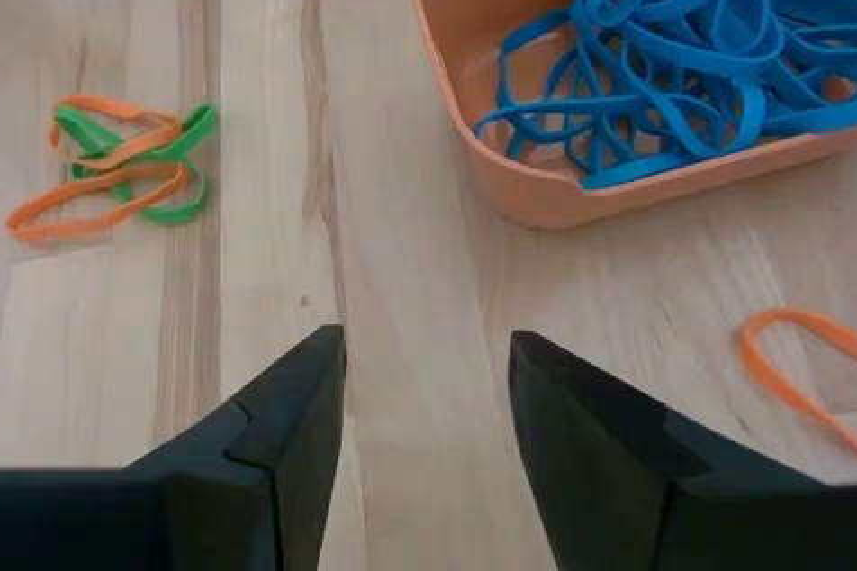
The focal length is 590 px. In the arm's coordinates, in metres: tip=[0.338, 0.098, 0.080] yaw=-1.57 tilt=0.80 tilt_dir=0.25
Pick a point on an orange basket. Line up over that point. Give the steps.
Orange basket: pixel (519, 177)
Spot straight below the gripper: (475, 411)
Offset right in the image ≈ 0.019 m
Offset up in the image ≈ 0.052 m
Image right, in the arm's axes = (cos(yaw), sin(yaw)) = (cos(-1.57), sin(-1.57)) = (0.001, -1.000)
Image up, in the arm's axes = (-sin(yaw), cos(yaw)) = (1.000, 0.001)
Move = offset right * image right + offset up * image up = 0.019 * (0.001, -1.000) + 0.052 * (1.000, 0.001) = (0.052, -0.019) m
Target = tip + move = (0.338, 0.098) + (0.052, -0.019) = (0.390, 0.079) m
Length of the move = sqrt(0.052^2 + (-0.019)^2) = 0.055 m
Lined up before moving (within 0.02 m)? 0.055 >= 0.02, so no
